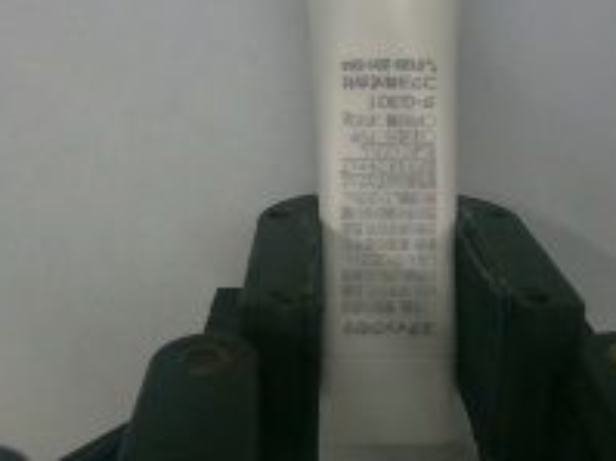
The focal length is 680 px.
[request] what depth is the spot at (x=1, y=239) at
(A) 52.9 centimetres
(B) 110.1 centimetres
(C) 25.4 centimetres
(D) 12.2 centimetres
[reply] D
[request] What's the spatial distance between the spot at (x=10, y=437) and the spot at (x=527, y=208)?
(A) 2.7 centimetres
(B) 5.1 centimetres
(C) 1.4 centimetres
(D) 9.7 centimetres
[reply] D
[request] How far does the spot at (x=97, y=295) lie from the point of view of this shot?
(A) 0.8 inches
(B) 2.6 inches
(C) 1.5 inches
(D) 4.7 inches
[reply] D
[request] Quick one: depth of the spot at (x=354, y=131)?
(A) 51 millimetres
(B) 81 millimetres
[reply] B
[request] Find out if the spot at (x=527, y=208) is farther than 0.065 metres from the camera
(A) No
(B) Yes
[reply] B
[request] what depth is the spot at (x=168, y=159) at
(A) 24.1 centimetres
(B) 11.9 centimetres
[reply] B
